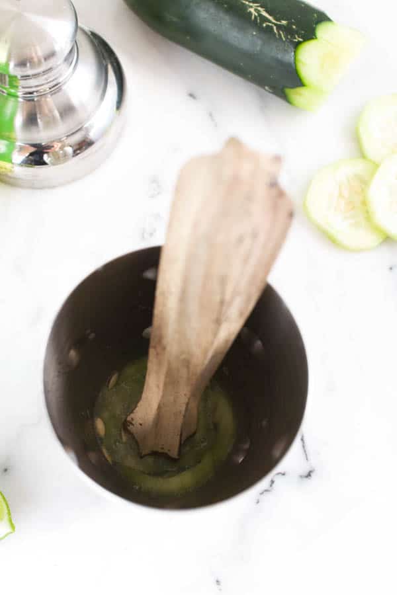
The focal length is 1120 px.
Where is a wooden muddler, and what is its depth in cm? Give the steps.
Position in the image: (208, 284)
Opposite edges: (153, 451), (248, 149)
Size in the image = √((248 - 153)² + (451 - 149)²) = 317 px
True size ≈ 11.3 cm
Distance from the camera = focal length · true size / size in the image = 1120 · 11.3 / 317 = 39.9 cm
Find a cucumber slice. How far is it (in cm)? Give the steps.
Position in the image: (344, 204)
Opposite edges: (335, 163), (354, 249)
Size in the image = √((354 - 335)² + (249 - 163)²) = 88 px
True size ≈ 4.8 cm
Distance from the camera = focal length · true size / size in the image = 1120 · 4.8 / 88 = 61.1 cm
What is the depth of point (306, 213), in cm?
61.0
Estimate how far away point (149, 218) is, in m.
0.60
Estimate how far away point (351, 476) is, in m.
0.58
